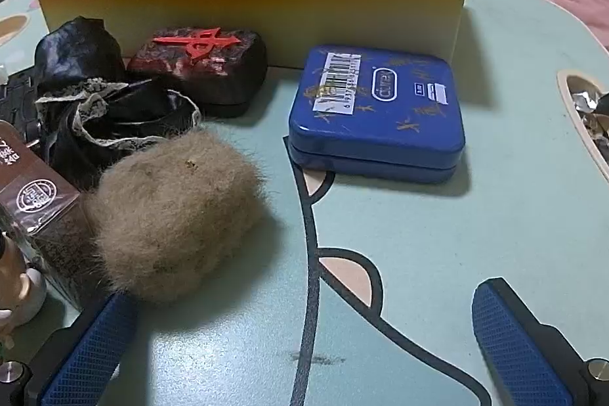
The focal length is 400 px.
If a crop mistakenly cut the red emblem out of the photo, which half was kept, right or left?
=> Right.
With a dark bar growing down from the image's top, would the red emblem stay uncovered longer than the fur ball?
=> No.
